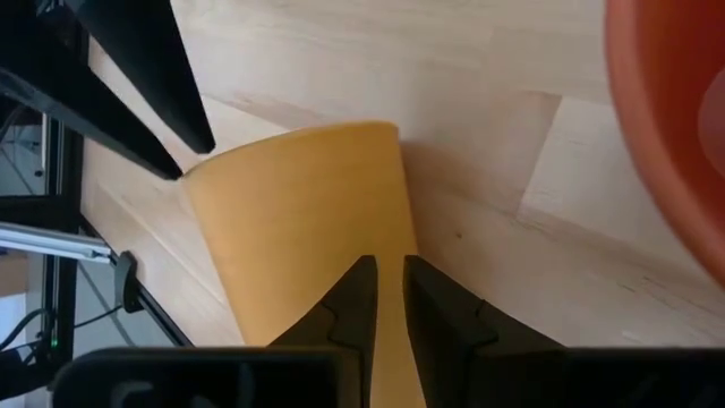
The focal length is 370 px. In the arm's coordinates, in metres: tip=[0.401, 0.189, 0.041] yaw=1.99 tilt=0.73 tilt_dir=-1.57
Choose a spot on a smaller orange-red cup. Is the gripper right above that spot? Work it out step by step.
Smaller orange-red cup: at (674, 125)
Going straight down, the gripper lands at: (466, 243)
Offset right in the picture ≈ 0.063 m
Offset up in the picture ≈ 0.043 m
Picture right, in the arm's axes = (cos(yaw), sin(yaw)) = (cos(1.99), sin(1.99)) = (-0.407, 0.913)
Picture up, in the arm's axes = (-sin(yaw), cos(yaw)) = (-0.913, -0.407)
Move = offset right · picture right + offset up · picture up = 0.063 · (-0.407, 0.913) + 0.043 · (-0.913, -0.407) = (-0.065, 0.040) m
Target = tip + move = (0.401, 0.189) + (-0.065, 0.040) = (0.336, 0.229) m
Length of the move = √((-0.065)² + 0.040²) = 0.076 m
Lined up (within 0.02 m)? 0.076 ≥ 0.02, so no
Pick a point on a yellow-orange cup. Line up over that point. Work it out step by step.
Yellow-orange cup: at (301, 215)
Going straight down, the gripper lands at: (466, 243)
Offset right in the picture ≈ -0.024 m
Offset up in the picture ≈ 0.015 m
Picture right, in the arm's axes = (cos(yaw), sin(yaw)) = (cos(1.99), sin(1.99)) = (-0.407, 0.913)
Picture up, in the arm's axes = (-sin(yaw), cos(yaw)) = (-0.913, -0.407)
Move = offset right · picture right + offset up · picture up = -0.024 · (-0.407, 0.913) + 0.015 · (-0.913, -0.407) = (-0.004, -0.028) m
Target = tip + move = (0.401, 0.189) + (-0.004, -0.028) = (0.397, 0.161) m
Length of the move = √((-0.004)² + (-0.028)²) = 0.028 m
Lined up before moving (within 0.02 m)? 0.028 ≥ 0.02, so no
